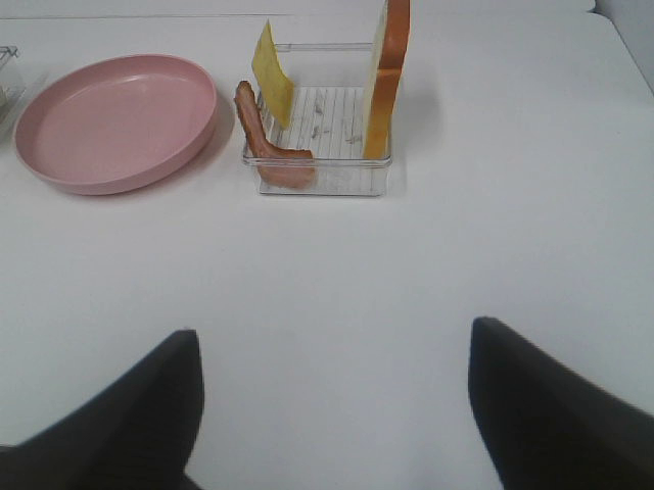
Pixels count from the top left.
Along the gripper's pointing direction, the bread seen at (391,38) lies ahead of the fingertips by 13.4 inches.
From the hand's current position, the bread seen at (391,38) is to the right.
